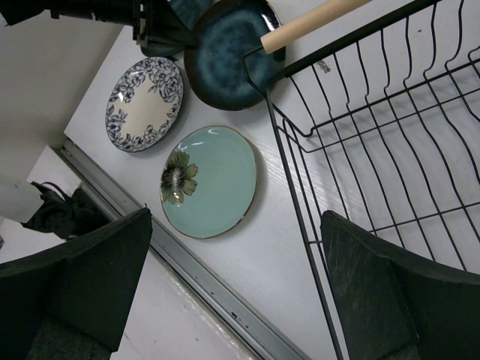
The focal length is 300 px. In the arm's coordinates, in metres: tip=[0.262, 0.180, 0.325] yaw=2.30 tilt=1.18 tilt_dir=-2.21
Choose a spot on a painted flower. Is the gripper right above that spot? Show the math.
Painted flower: pixel (177, 181)
Where the gripper would land: (311, 236)
Gap right in the image: about -0.276 m
Gap up in the image: about 0.115 m
Image right, in the arm's axes = (cos(yaw), sin(yaw)) = (cos(2.30), sin(2.30)) = (-0.666, 0.746)
Image up, in the arm's axes = (-sin(yaw), cos(yaw)) = (-0.746, -0.666)
Move = gap right * image right + gap up * image up = -0.276 * (-0.666, 0.746) + 0.115 * (-0.746, -0.666) = (0.098, -0.282) m
Target = tip + move = (0.262, 0.180) + (0.098, -0.282) = (0.360, -0.102) m
Length of the move = sqrt(0.098^2 + (-0.282)^2) = 0.299 m
Lined up (within 0.02 m)? 0.299 >= 0.02, so no
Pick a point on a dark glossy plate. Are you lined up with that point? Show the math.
Dark glossy plate: pixel (230, 29)
Where the gripper would land: (311, 236)
Gap right in the image: about -0.134 m
Gap up in the image: about 0.349 m
Image right, in the arm's axes = (cos(yaw), sin(yaw)) = (cos(2.30), sin(2.30)) = (-0.666, 0.746)
Image up, in the arm's axes = (-sin(yaw), cos(yaw)) = (-0.746, -0.666)
Move = gap right * image right + gap up * image up = -0.134 * (-0.666, 0.746) + 0.349 * (-0.746, -0.666) = (-0.171, -0.332) m
Target = tip + move = (0.262, 0.180) + (-0.171, -0.332) = (0.091, -0.152) m
Length of the move = sqrt((-0.171)^2 + (-0.332)^2) = 0.373 m
Lined up (within 0.02 m)? 0.373 >= 0.02, so no
